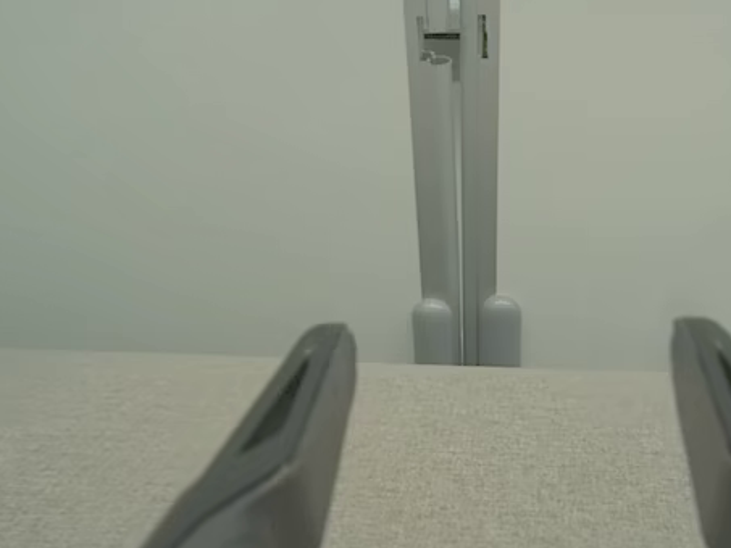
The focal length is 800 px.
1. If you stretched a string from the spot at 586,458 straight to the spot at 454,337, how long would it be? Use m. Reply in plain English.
Straight-line distance, the spot at 586,458 to the spot at 454,337: 0.379 m.
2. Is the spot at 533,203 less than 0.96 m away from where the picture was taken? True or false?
True.
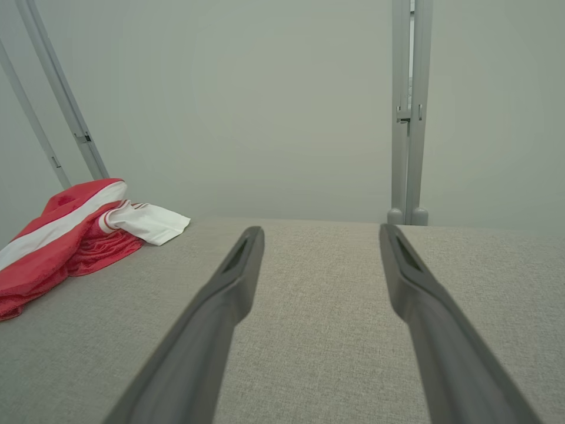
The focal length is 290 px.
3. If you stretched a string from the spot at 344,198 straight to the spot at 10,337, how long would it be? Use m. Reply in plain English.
Straight-line distance, the spot at 344,198 to the spot at 10,337: 0.651 m.
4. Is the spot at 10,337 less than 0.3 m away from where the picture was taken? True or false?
False.
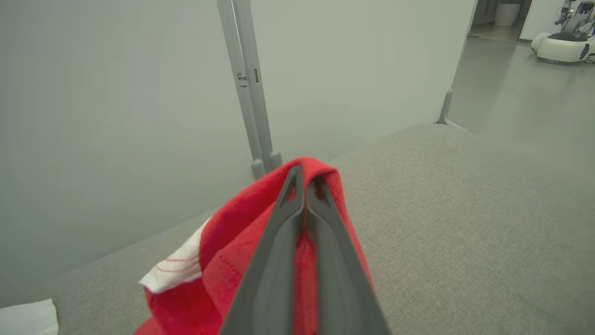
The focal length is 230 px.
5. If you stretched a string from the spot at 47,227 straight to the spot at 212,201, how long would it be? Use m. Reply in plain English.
Straight-line distance, the spot at 47,227 to the spot at 212,201: 0.358 m.
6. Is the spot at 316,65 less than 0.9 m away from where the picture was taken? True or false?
True.
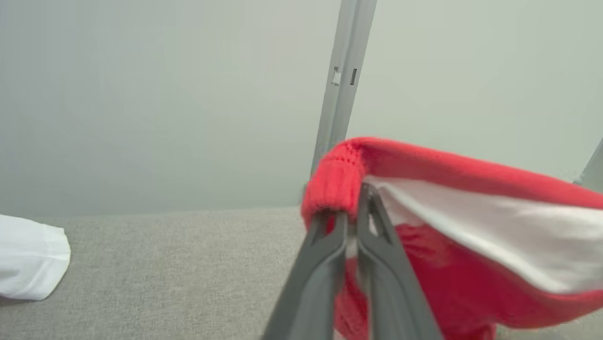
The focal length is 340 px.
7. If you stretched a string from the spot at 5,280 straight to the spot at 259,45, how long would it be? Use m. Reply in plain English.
Straight-line distance, the spot at 5,280 to the spot at 259,45: 0.465 m.
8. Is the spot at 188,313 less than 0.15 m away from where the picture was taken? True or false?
False.
